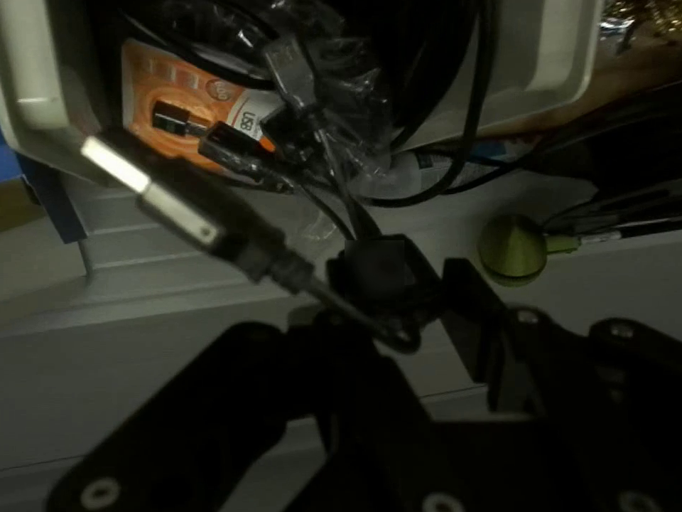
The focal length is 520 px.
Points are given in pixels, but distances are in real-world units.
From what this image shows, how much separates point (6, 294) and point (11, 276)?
0.016 meters

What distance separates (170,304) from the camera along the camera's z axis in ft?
1.354

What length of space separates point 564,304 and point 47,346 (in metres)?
0.457

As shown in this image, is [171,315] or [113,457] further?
[171,315]

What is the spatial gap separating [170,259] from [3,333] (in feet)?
0.463

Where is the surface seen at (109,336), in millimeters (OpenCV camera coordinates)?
(-186, 65, 407)

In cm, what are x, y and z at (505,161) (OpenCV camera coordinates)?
(13.1, -7.6, 43.1)

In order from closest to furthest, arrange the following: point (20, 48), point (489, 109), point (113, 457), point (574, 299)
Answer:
point (113, 457), point (20, 48), point (489, 109), point (574, 299)

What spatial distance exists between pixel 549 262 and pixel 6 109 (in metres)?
0.450

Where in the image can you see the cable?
(263, 257)

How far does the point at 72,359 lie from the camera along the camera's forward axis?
40.4 centimetres

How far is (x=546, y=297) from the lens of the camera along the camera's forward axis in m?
0.502

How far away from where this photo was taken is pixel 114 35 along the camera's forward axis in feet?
0.856

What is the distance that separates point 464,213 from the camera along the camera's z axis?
0.453m

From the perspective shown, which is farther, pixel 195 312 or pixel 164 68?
pixel 195 312

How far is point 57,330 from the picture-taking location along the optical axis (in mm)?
396

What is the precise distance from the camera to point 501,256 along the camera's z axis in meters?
0.442

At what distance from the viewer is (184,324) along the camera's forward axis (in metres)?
0.421
